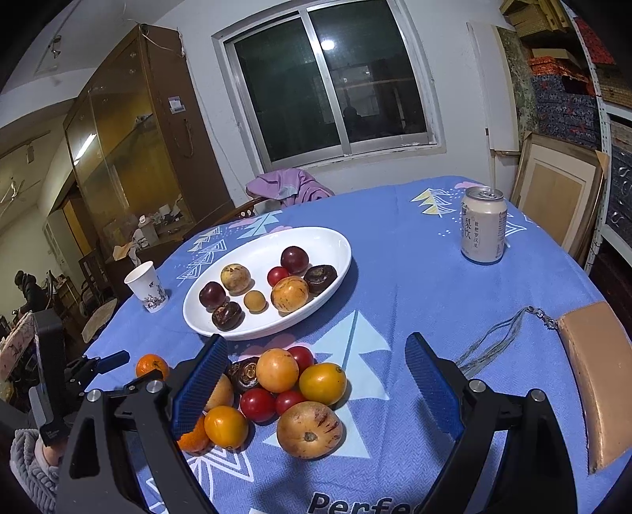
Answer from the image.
Prompt: which one closer to camera, the spot at pixel 289,96 or the spot at pixel 243,468? Tell me briefly.
Response: the spot at pixel 243,468

Prompt: does the spot at pixel 369,146 sit closer to the lens than the spot at pixel 264,322 does
Response: No

Prompt: Along the camera's viewing axis, how much farther is the spot at pixel 242,90 than the spot at pixel 499,166 (inches)? Tell me briefly.
Response: 6.5 inches, approximately.

